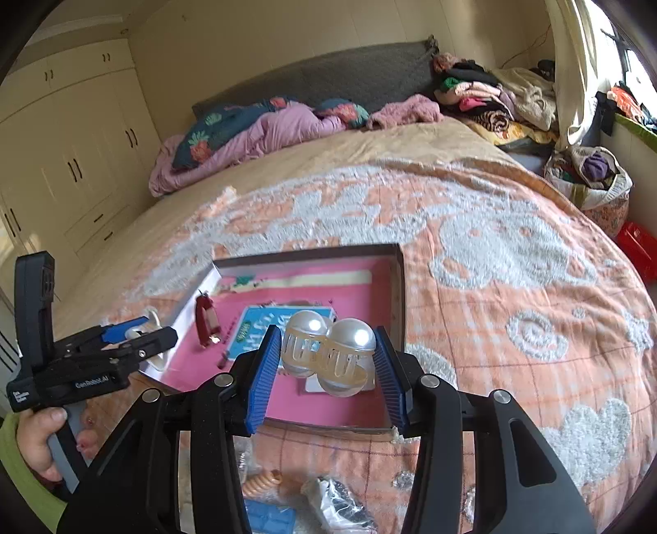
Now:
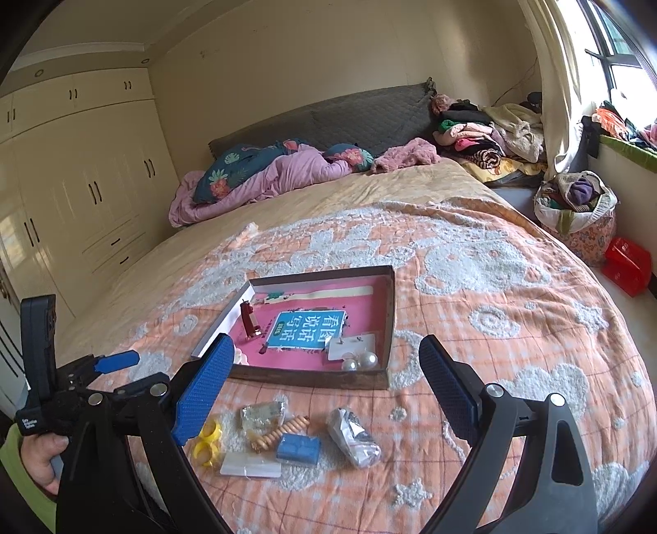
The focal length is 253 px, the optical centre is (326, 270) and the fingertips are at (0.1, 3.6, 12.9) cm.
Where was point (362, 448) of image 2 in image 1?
[351, 532]
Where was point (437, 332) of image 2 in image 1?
[465, 351]
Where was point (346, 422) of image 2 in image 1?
[330, 498]
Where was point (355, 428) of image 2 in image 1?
[342, 503]
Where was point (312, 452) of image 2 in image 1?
[283, 528]
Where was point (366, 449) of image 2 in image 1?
[356, 532]
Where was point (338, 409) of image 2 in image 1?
[318, 480]
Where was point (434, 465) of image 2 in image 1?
out of view
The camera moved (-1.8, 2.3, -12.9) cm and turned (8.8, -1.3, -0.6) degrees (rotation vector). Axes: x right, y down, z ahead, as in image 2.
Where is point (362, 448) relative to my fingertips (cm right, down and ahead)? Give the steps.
In image 1: (351, 532)
Lens distortion: too large to triangulate
Estimated depth ≈ 20.1 cm
Right of the camera ≈ 3.6 cm
Down from the camera ≈ 17.5 cm
From the fingertips = (right, down, depth) - fingertips = (3.6, 17.5, 20.1) - (0.1, 3.6, 12.9) = (3.5, 13.9, 7.2) cm
Would the fingertips close on that exact spot? no
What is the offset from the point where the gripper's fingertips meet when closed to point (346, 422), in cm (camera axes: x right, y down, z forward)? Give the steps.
In image 1: (330, 498)
Lens distortion: too large to triangulate
Estimated depth ≈ 22.5 cm
Right of the camera ≈ 2.1 cm
Down from the camera ≈ 15.6 cm
From the fingertips = (right, down, depth) - fingertips = (2.1, 15.6, 22.5) - (0.1, 3.6, 12.9) = (2.0, 12.0, 9.6) cm
Would the fingertips close on that exact spot? no
